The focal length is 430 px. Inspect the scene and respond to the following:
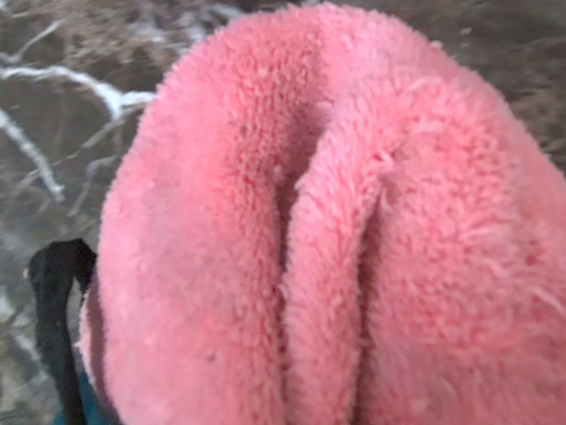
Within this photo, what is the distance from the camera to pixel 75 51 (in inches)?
7.53

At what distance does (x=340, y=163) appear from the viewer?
81 millimetres

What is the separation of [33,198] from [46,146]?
0.02 meters

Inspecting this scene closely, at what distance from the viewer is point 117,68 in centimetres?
18.3

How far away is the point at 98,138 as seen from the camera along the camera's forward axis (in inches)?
7.31

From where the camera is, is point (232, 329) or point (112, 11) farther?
point (112, 11)

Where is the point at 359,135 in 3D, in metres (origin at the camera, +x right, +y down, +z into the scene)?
(0.015, -0.014, 0.080)

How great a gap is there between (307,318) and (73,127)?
15.7cm

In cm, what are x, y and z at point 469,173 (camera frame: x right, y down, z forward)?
(3.3, -0.7, 7.4)

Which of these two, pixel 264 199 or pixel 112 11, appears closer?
pixel 264 199

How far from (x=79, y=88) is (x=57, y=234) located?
6.1 cm

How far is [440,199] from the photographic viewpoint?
76 mm

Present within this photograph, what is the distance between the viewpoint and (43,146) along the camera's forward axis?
0.20 m

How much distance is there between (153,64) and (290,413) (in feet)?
0.48

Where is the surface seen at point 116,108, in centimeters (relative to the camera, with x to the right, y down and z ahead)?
(-7.1, -4.2, 18.3)

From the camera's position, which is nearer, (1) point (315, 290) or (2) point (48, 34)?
(1) point (315, 290)

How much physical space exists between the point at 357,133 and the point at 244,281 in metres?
0.03

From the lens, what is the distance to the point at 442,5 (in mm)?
138

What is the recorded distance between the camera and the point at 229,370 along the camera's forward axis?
77 millimetres

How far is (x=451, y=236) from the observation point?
0.08m
